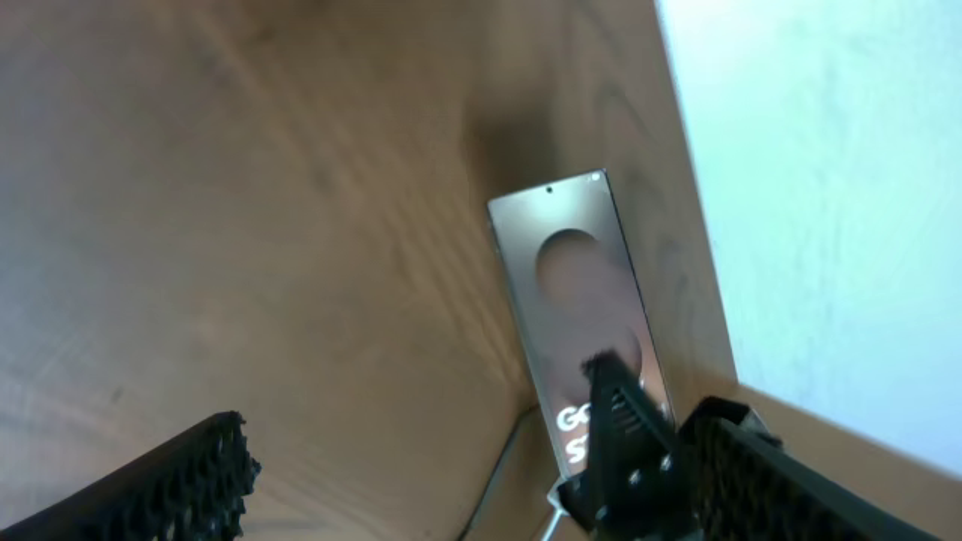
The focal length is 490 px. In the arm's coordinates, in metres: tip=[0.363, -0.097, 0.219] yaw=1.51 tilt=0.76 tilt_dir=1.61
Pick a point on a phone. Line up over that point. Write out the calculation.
Phone: pixel (556, 226)
Where the gripper would land: (178, 210)
Error right in the picture ≈ 0.155 m
Error up in the picture ≈ -0.013 m
Picture right, in the arm's axes = (cos(yaw), sin(yaw)) = (cos(1.51), sin(1.51)) = (0.061, 0.998)
Picture up, in the arm's axes = (-sin(yaw), cos(yaw)) = (-0.998, 0.061)
Move = error right · picture right + error up · picture up = 0.155 · (0.061, 0.998) + (-0.013) · (-0.998, 0.061) = (0.022, 0.154) m
New position = tip + move = (0.363, -0.097) + (0.022, 0.154) = (0.385, 0.057) m
Length of the move = √(0.022² + 0.154²) = 0.156 m
Lined up before the move (within 0.02 m)? 0.156 ≥ 0.02, so no
